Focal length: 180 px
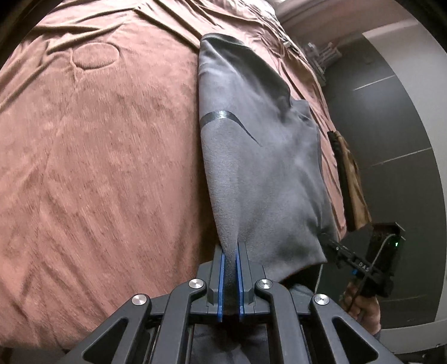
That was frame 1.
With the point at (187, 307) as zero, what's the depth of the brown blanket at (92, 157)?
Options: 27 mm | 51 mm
51 mm
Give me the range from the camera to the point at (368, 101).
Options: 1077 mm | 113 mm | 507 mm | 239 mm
1077 mm
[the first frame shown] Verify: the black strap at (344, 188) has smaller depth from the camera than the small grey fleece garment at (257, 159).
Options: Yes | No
No
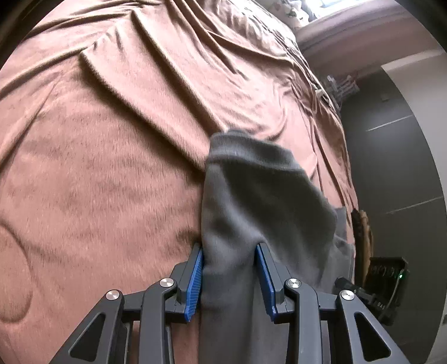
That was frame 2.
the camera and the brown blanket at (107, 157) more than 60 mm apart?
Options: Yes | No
Yes
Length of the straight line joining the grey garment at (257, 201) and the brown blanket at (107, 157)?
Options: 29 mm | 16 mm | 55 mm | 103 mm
103 mm
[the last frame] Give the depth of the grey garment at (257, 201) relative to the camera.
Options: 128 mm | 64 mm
128 mm
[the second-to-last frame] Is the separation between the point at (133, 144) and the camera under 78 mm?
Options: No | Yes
No
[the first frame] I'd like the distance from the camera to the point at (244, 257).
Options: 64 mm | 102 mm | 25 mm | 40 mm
102 mm
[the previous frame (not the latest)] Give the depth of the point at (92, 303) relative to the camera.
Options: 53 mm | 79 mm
79 mm
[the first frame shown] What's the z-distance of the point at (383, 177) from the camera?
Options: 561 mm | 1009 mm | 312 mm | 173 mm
1009 mm
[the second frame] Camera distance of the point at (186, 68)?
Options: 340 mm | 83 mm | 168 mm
168 mm
